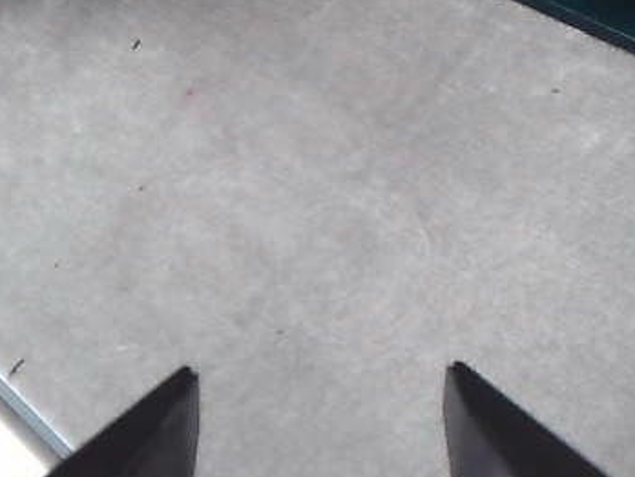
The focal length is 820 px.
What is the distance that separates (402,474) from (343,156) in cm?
12.6

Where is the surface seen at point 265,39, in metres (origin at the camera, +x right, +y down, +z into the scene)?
(-0.024, -0.091, 0.370)

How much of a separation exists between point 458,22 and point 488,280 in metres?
0.114

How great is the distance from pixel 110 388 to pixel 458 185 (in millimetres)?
160

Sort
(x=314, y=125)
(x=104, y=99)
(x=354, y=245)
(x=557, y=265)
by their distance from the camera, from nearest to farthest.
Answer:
(x=557, y=265) < (x=354, y=245) < (x=314, y=125) < (x=104, y=99)

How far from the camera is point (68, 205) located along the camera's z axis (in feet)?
1.213

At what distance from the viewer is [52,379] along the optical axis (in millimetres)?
342

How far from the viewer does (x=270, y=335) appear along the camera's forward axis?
320 mm

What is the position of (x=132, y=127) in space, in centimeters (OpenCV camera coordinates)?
(-8.5, -5.1, 37.5)

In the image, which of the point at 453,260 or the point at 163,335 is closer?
the point at 453,260

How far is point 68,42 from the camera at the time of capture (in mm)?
404

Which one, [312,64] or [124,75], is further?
[124,75]

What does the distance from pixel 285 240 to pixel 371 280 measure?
0.132ft

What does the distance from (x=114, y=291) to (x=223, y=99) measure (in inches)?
3.79

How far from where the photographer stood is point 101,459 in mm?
94

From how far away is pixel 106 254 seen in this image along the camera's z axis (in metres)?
0.355

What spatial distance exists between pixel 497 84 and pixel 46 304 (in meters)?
0.211

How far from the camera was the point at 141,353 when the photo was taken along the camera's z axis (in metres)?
0.334

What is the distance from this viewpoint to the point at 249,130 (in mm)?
355

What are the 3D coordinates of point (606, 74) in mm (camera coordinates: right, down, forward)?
(112, -64, 317)

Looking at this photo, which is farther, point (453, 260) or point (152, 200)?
point (152, 200)

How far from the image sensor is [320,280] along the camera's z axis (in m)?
0.322

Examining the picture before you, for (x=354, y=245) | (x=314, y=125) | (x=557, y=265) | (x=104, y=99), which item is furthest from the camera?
(x=104, y=99)
